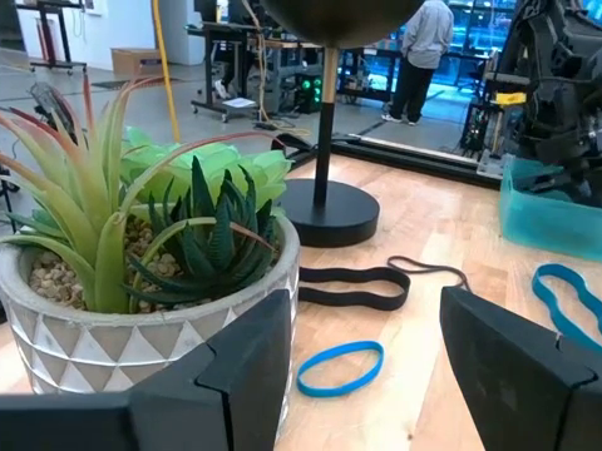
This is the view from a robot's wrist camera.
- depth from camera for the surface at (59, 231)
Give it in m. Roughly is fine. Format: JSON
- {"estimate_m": 0.18}
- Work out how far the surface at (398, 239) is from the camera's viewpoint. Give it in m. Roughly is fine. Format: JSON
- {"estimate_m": 0.48}
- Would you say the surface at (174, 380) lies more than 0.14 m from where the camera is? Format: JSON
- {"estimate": false}
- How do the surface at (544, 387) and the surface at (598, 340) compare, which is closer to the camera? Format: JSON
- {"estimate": "surface at (544, 387)"}
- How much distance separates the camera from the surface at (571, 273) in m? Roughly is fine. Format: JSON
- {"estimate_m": 0.42}
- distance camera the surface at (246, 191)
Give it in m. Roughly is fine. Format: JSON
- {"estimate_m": 0.19}
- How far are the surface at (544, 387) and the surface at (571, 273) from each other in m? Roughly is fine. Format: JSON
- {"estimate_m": 0.44}
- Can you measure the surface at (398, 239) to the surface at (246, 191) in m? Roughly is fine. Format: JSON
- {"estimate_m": 0.33}
